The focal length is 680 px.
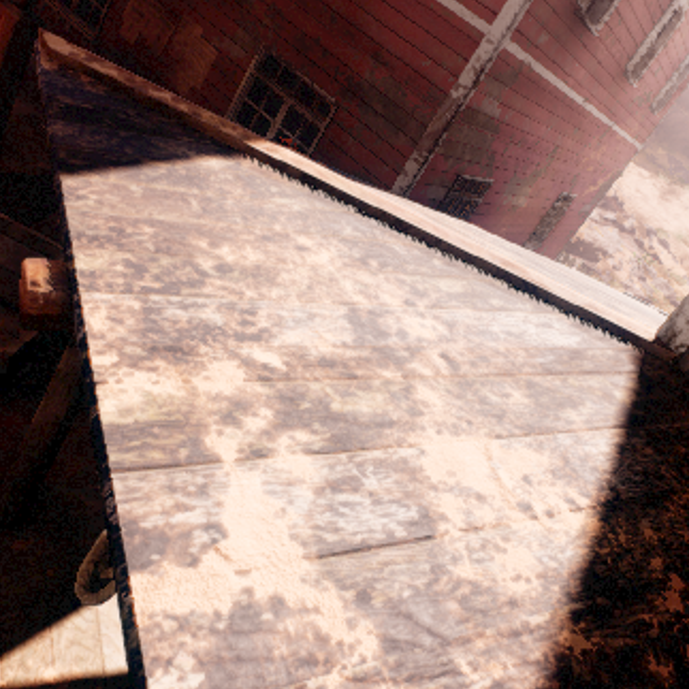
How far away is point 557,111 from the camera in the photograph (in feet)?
34.1

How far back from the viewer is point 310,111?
28.6 feet

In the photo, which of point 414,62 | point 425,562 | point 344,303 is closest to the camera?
point 425,562

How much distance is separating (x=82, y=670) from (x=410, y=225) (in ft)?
10.2

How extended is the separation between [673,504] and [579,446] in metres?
0.33

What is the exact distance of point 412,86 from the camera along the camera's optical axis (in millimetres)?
7919

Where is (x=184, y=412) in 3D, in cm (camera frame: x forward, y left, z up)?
(176, 39, -17)

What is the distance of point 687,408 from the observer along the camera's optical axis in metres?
2.56

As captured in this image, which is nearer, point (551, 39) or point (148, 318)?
point (148, 318)

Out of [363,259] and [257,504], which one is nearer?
[257,504]

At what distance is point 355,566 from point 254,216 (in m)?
1.59

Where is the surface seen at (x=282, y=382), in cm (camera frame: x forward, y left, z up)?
(196, 16, -11)

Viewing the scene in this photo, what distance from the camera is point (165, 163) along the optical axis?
2821mm

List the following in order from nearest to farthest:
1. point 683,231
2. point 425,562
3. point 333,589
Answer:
point 333,589
point 425,562
point 683,231

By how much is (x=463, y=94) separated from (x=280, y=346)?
6377 mm

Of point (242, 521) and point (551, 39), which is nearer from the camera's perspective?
point (242, 521)

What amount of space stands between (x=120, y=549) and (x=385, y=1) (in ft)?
26.0

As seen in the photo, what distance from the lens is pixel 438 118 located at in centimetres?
778

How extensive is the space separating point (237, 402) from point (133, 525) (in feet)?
1.56

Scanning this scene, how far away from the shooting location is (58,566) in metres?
4.49

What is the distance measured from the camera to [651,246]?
26.3 metres

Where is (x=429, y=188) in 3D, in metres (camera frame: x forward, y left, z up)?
(8.75, -1.14, 2.03)

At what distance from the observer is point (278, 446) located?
1750 millimetres
